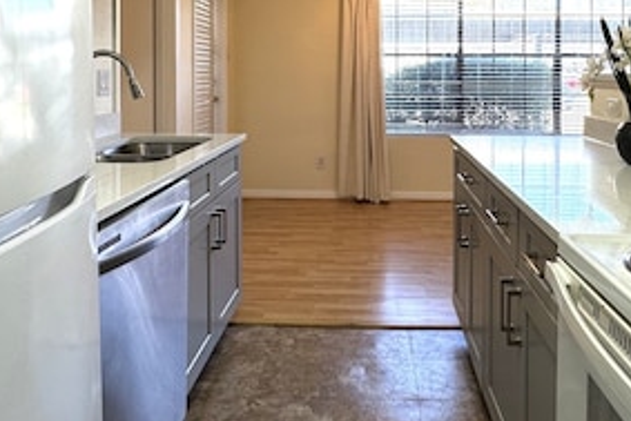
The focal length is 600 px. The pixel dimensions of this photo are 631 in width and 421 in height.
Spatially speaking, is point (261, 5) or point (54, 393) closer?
point (54, 393)

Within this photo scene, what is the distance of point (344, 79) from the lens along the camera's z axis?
5561mm

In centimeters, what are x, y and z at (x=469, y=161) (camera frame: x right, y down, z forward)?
(58, -19, 222)

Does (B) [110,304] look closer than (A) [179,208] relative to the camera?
Yes

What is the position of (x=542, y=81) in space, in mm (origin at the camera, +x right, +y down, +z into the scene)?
(2170, -1241, 5495)

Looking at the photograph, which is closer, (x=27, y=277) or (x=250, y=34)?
(x=27, y=277)

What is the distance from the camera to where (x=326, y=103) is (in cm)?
573

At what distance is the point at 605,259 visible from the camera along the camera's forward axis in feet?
3.15

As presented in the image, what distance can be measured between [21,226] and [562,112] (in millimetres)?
5483

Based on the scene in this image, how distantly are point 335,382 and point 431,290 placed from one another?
1.14 metres

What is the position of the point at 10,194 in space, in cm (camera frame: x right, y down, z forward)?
(-38, -3, 79)

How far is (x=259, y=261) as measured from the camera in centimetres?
395

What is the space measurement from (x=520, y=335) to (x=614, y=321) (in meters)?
0.71

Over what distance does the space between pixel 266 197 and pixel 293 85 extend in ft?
3.61

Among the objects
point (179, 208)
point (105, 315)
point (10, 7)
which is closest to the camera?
point (10, 7)

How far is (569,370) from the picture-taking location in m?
1.06

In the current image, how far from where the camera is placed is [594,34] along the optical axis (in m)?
5.28

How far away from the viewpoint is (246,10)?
5608 millimetres

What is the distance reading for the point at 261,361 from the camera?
2.60 meters

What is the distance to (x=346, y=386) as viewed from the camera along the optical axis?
2.40 meters

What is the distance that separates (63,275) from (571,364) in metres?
0.83

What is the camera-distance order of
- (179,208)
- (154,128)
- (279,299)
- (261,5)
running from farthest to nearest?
(261,5) → (154,128) → (279,299) → (179,208)

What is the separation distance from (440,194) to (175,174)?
13.8ft
